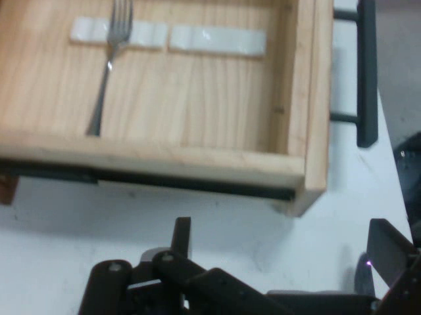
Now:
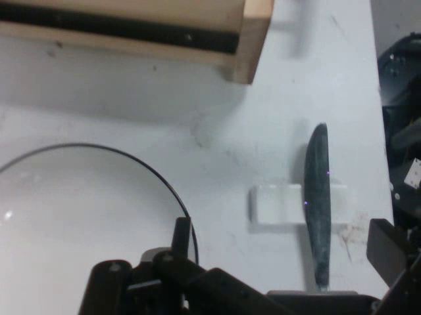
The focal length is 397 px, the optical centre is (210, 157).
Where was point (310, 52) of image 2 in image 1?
[344, 186]
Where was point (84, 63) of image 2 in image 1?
[159, 201]
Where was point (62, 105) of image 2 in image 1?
[143, 238]
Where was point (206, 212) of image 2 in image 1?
out of view
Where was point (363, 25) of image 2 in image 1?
[386, 162]
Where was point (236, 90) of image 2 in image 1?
[286, 220]
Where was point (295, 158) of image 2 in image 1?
[342, 281]
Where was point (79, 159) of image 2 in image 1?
hidden
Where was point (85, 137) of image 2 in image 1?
hidden
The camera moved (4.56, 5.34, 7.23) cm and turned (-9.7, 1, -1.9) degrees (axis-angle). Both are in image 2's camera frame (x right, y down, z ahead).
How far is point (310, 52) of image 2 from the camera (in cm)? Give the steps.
Same point in image 1: (344, 186)
Lens distortion: small
Without the rotation = (344, 186) rotated by (9.7, -1, 1.9) degrees = (337, 123)
Disparity in y = 123 - 52 = 71 px
Pixels from centre = 123 - 157 = -34 px
Depth = (focal length * move down - pixels from centre * move ahead) / disparity = (397 * 5.34 - (-34) * 7.23) / 71 = (2119.98 - (-245.82)) / 71 = 2365.8 / 71 = 33.3 cm
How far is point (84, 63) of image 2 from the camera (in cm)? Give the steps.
Same point in image 1: (159, 201)
Lens distortion: small
Without the rotation = (159, 201) rotated by (9.7, -1, 1.9) degrees = (152, 132)
Disparity in y = 132 - 63 = 69 px
Pixels from centre = 132 - 157 = -25 px
Depth = (focal length * move down - pixels from centre * move ahead) / disparity = (397 * 5.34 - (-25) * 7.23) / 69 = (2119.98 - (-180.75)) / 69 = 2300.73 / 69 = 33.3 cm
